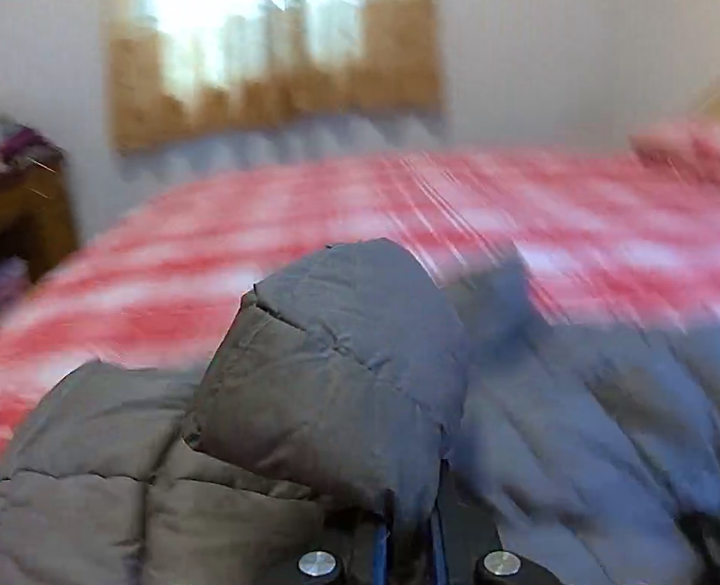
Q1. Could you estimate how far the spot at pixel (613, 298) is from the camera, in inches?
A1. It's 14.2in away.

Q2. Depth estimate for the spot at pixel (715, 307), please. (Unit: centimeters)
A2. 33.2cm or so.

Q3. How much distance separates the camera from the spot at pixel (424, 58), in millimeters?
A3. It's 1740mm away.

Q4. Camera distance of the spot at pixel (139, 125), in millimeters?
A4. 1733mm.

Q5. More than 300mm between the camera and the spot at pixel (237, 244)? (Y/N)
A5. Y.

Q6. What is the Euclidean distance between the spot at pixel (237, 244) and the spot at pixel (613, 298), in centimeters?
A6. 43.7cm

